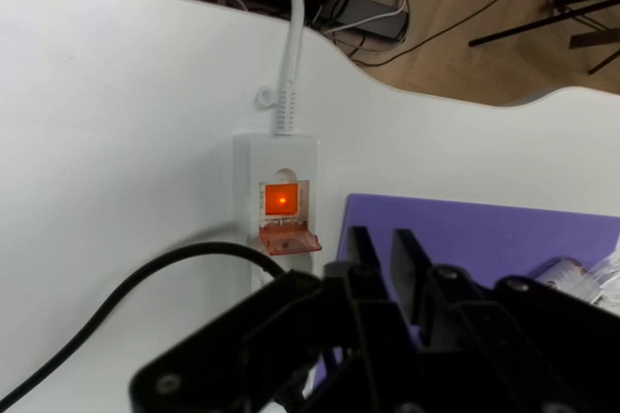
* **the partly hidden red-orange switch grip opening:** 2.1 centimetres
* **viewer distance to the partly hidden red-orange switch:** 26.6 centimetres
